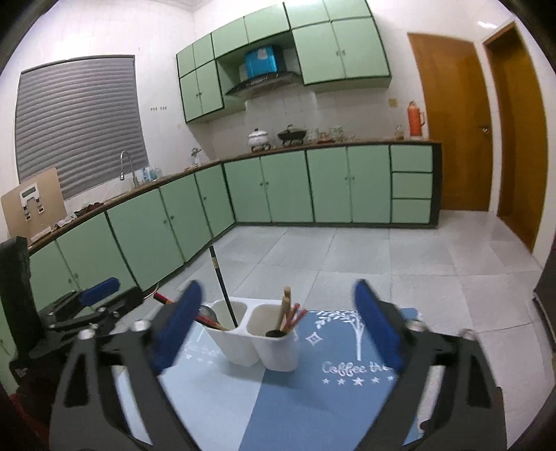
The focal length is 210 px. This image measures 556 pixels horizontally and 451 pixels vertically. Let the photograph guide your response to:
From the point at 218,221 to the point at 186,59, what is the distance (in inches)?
82.92

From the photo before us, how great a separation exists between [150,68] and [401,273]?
315.8 cm

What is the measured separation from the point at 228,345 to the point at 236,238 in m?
1.88

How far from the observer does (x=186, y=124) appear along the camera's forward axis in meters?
2.28

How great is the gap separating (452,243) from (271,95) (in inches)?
94.33

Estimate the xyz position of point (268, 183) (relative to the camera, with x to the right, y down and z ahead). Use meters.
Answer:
(-0.098, -0.429, 2.066)

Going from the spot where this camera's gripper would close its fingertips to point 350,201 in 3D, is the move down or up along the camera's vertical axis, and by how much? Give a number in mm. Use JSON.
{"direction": "up", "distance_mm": 260}

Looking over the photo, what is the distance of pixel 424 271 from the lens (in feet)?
3.74

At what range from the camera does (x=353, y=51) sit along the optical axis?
1.26m

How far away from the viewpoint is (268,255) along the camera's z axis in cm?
172.3

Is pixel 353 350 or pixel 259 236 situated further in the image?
pixel 259 236

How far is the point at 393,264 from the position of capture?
1.29 metres

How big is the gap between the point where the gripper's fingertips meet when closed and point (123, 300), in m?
0.14

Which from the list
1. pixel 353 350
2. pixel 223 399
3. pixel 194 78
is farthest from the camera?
pixel 194 78

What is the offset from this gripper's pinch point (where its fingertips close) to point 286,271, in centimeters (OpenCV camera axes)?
(5.6, 28.0, 134.9)

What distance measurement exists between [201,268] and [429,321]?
168.6 cm

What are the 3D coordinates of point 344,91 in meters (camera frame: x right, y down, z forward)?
(0.693, -1.415, 1.829)

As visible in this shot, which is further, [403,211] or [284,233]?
[284,233]

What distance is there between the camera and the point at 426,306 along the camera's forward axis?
0.89 m

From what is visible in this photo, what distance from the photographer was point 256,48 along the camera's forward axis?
5.457ft

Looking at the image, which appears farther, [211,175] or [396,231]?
[211,175]

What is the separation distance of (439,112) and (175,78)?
3.07m

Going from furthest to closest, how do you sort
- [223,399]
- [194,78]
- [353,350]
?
[194,78]
[353,350]
[223,399]

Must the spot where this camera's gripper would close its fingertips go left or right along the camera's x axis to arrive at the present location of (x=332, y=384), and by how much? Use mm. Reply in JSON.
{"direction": "right", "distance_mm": 89}

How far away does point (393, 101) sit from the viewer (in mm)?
1661

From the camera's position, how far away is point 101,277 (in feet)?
3.41

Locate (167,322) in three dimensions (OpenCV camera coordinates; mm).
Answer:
(-52, 45, 82)
